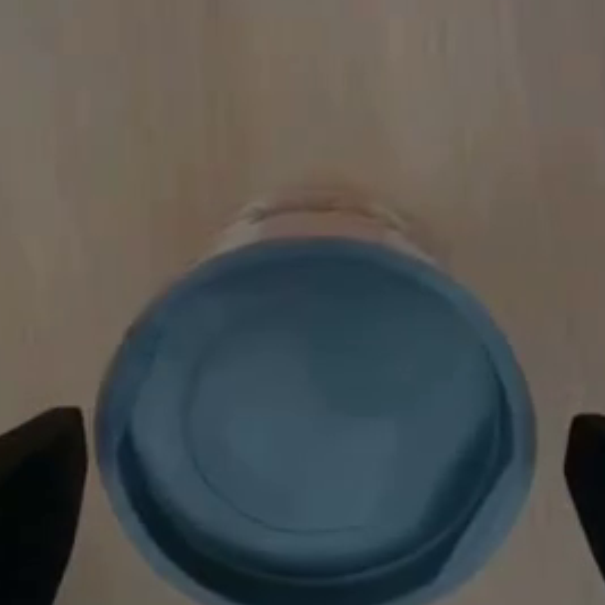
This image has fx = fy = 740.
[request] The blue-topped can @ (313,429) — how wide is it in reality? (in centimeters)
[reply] It measures about 6.5 centimeters.
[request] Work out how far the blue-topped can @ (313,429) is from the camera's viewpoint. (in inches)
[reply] Estimated at 4.6 inches.
